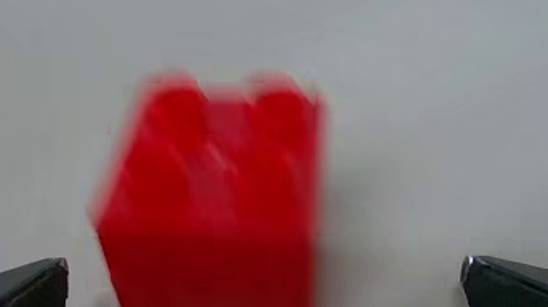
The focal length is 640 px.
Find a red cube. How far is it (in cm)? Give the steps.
Pixel: (207, 218)
Endpoints: (96, 215), (316, 223)
Size in pixels = √((316 - 96)² + (223 - 215)²) = 220 px
True size ≈ 3.1 cm
Distance = focal length · true size / size in pixels = 640 · 3.1 / 220 = 9.0 cm
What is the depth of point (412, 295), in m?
0.11
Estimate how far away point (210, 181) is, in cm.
9.3
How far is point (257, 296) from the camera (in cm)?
9.5
